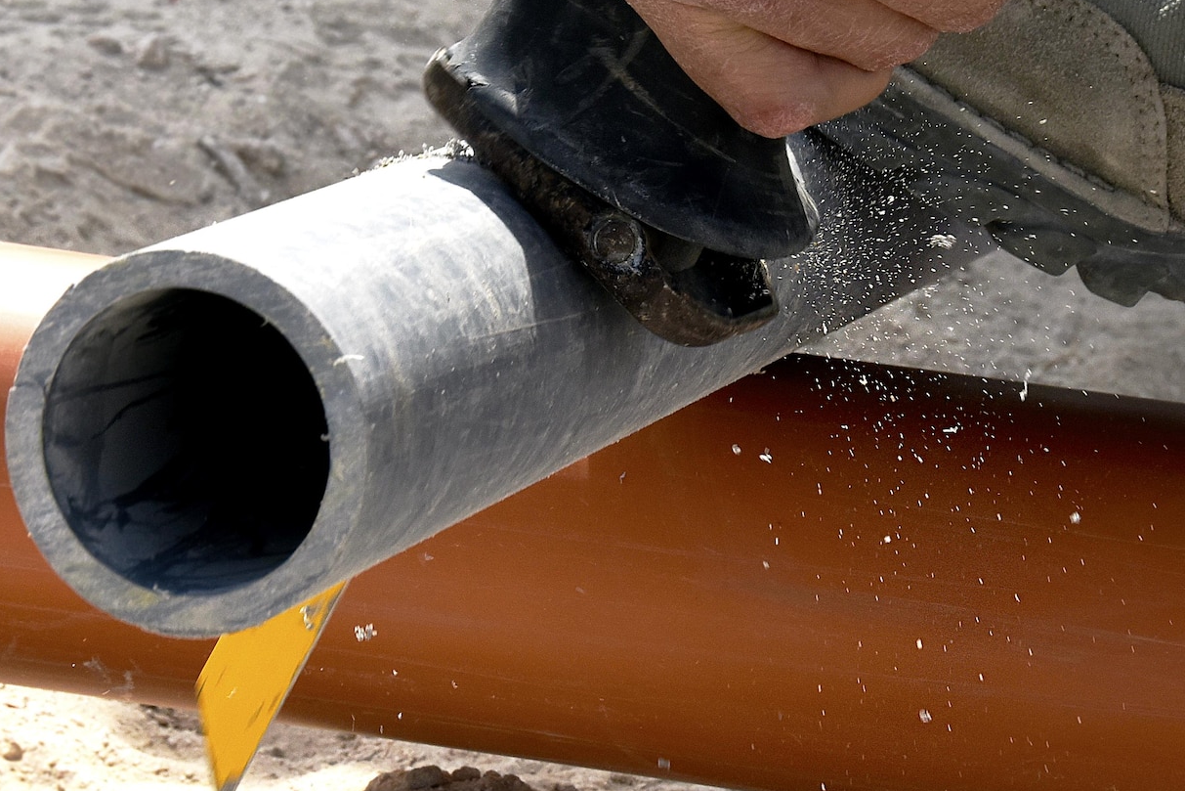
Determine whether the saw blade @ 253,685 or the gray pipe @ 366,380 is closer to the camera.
The gray pipe
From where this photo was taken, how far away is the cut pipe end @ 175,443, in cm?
53.7 cm
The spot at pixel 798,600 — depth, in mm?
754 mm
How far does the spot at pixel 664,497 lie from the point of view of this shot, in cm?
75.8 cm
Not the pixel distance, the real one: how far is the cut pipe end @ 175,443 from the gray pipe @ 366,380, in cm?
7.0 cm
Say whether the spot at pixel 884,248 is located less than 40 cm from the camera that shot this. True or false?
False
